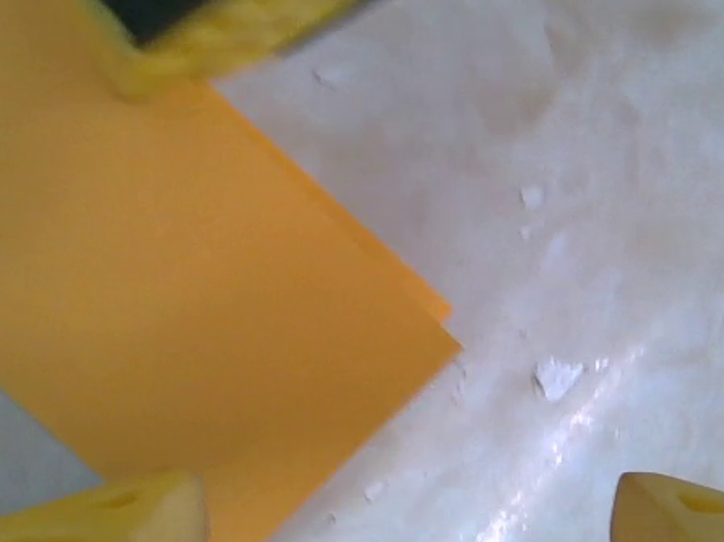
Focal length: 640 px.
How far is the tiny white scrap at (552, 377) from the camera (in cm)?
20.8
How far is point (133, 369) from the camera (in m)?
0.162
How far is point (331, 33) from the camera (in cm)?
19.9
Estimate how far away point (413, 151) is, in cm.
19.8
